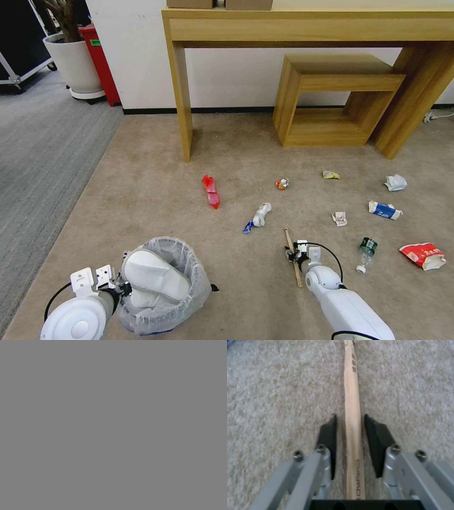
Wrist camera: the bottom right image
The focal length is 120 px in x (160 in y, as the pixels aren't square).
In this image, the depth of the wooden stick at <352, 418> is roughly 4.5 inches.
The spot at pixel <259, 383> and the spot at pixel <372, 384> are 5.7 inches apart.
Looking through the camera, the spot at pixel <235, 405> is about 5.6 inches away.
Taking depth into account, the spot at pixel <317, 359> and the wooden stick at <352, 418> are 3.3 inches apart.
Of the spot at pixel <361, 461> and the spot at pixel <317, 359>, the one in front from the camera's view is the spot at pixel <361, 461>.
